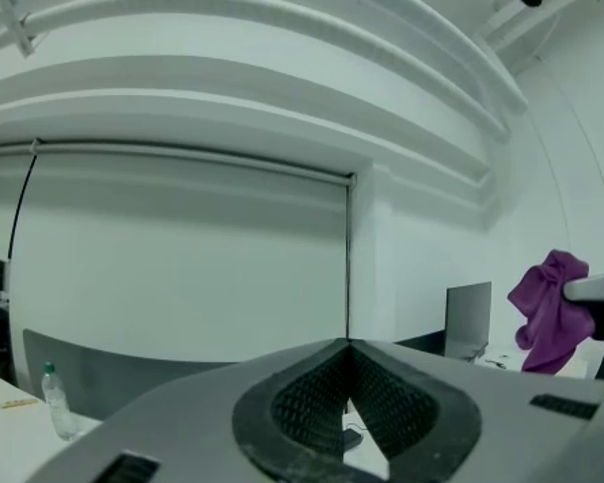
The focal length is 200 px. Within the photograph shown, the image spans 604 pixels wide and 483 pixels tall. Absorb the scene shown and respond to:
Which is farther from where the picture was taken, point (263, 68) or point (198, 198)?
point (198, 198)

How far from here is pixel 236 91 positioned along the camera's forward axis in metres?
0.759

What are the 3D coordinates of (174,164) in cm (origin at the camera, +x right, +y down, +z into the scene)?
(-57.9, -33.2, 85.0)

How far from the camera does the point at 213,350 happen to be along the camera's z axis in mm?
771

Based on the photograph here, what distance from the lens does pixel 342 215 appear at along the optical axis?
1.016 m

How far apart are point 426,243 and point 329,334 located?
66.0 centimetres

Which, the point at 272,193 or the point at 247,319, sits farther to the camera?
the point at 272,193

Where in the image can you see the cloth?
[550,311]

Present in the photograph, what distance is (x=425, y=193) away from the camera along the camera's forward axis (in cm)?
96.1

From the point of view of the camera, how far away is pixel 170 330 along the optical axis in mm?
744

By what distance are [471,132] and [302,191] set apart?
1320 mm

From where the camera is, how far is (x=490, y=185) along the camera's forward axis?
1.061 meters

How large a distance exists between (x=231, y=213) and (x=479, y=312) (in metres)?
1.220

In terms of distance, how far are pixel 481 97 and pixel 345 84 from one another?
1.435 m

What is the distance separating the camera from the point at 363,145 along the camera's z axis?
86.4 cm

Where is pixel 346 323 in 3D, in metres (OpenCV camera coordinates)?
(0.203, 0.397, 0.925)

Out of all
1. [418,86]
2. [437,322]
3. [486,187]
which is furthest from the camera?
[486,187]

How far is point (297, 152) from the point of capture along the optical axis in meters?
0.886
